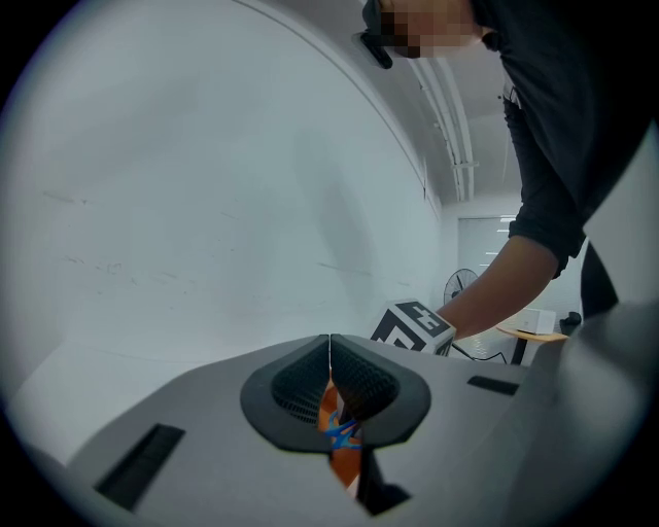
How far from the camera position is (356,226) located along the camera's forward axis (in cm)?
64.6

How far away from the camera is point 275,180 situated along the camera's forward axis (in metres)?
0.394

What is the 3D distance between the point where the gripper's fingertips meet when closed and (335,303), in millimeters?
479

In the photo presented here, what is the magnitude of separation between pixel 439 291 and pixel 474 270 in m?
0.684

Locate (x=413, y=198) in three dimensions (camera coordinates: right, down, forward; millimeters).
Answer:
(708, -545, 1167)

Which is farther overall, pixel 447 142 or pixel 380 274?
pixel 447 142

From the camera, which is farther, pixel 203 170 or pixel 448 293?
pixel 448 293

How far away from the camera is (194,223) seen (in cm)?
27.3

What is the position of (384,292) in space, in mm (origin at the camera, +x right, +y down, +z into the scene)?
(312, 173, 846)

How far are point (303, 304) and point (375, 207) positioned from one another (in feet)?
1.892

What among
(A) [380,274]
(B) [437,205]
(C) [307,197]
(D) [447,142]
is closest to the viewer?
(C) [307,197]

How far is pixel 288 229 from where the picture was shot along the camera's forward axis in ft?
1.427

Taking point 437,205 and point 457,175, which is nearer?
point 457,175

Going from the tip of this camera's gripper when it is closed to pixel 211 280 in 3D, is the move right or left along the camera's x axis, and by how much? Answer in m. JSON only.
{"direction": "left", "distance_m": 0.280}

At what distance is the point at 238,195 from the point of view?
33.4 centimetres

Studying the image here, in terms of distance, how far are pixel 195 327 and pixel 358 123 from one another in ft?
3.424

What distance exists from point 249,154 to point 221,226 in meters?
0.206

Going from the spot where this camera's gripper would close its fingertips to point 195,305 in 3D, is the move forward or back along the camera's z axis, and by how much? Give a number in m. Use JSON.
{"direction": "forward", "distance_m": 0.172}

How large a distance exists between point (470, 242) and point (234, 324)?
3064 millimetres

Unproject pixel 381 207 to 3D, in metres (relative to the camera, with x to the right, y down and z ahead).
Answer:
(0.278, -0.296, 0.785)

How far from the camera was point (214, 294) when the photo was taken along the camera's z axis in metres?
0.312

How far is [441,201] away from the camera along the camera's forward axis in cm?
221.9

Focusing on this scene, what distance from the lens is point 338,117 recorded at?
1.752 feet

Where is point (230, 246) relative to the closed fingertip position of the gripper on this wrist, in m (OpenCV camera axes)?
(-0.245, -0.091, 0.223)

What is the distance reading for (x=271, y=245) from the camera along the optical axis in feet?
1.323

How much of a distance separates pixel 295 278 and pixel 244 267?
0.495 ft

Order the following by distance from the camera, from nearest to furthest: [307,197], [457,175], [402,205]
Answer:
[307,197], [402,205], [457,175]
